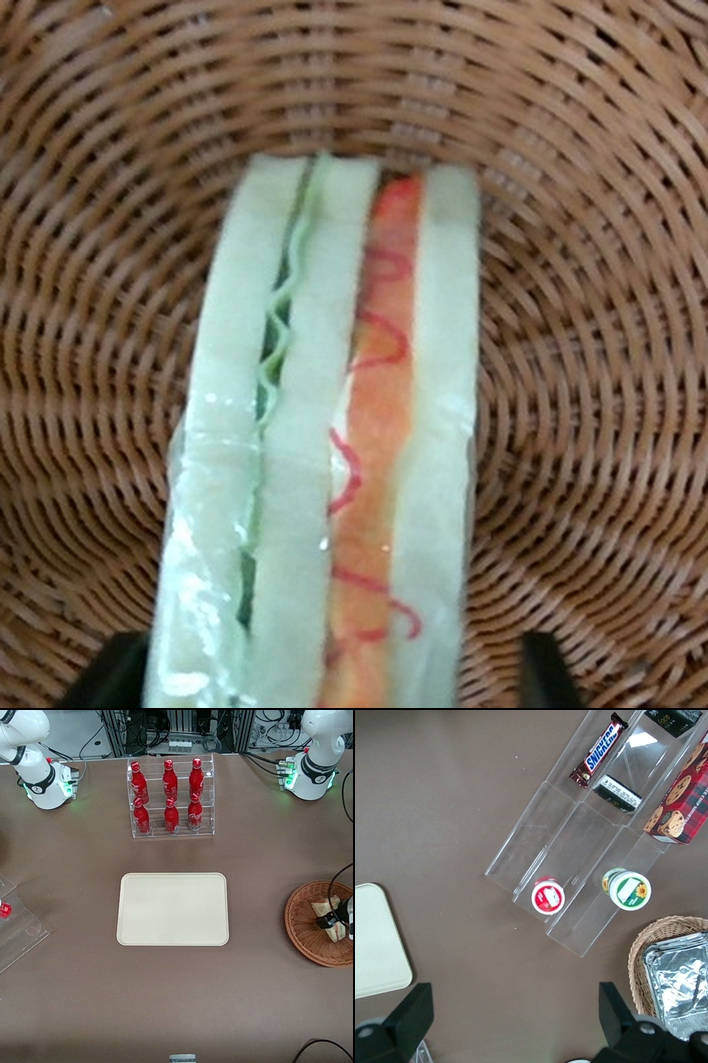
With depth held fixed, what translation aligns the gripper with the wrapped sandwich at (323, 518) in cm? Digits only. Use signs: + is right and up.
(0.0, 3.9)
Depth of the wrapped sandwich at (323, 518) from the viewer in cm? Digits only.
12.9
